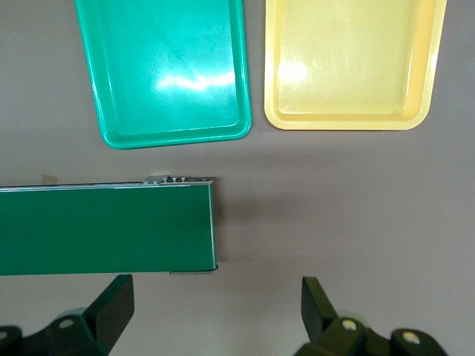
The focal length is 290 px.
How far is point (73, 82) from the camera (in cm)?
48.2
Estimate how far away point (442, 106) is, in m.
0.478
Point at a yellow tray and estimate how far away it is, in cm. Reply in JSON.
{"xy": [350, 63], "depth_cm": 46.6}
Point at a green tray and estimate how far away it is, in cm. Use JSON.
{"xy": [165, 59], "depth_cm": 47.1}
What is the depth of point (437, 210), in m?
0.522
